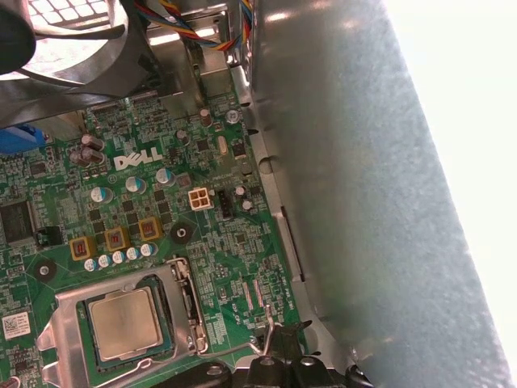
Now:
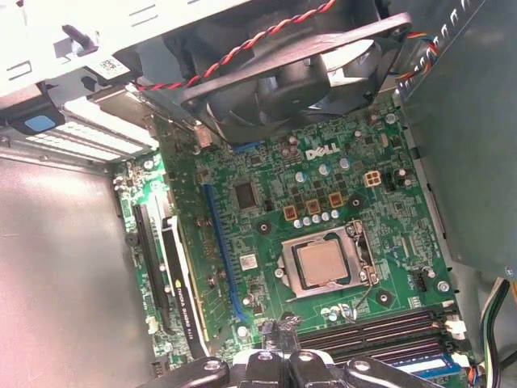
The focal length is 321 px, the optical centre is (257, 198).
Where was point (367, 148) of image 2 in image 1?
[201, 156]
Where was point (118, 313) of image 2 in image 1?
out of view
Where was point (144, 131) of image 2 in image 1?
out of view
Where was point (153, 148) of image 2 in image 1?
out of view
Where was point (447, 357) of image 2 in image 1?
out of view
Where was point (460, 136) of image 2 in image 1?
[290, 135]
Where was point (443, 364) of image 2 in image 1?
out of view
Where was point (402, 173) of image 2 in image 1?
[240, 192]
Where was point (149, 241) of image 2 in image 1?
out of view
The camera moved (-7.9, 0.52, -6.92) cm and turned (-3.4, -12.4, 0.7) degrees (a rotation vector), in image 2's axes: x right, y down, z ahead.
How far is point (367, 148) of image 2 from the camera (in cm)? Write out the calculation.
Match in image 1: (201, 156)
Lens distortion: small
With the camera's turn undone = (201, 156) rotated by (3.4, 12.4, -0.7) degrees = (270, 137)
Shift in x = 270 - 367 = -97 px
Pixels from centre = 270 - 257 = 13 px
Depth = (focal length · move right - pixels from centre · move ahead) / shift = (321 · (-7.9) - 13 · (-6.92)) / (-97) = (-2535.9 - (-89.96)) / (-97) = -2445.94 / (-97) = 25.2 cm
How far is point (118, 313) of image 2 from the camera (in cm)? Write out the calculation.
Match in image 1: out of view, so can't triangulate
Estimated depth ≈ 25.1 cm
